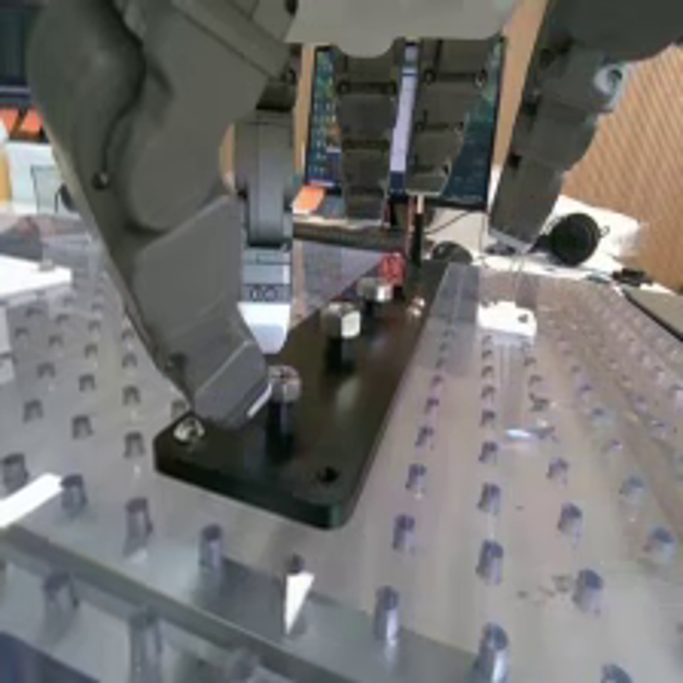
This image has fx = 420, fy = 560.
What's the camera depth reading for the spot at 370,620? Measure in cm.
Around 10 cm
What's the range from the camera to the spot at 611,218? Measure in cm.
Around 110 cm
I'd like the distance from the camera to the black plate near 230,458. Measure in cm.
Around 13 cm
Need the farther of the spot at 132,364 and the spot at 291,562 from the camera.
The spot at 132,364
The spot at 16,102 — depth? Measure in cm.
Around 165 cm
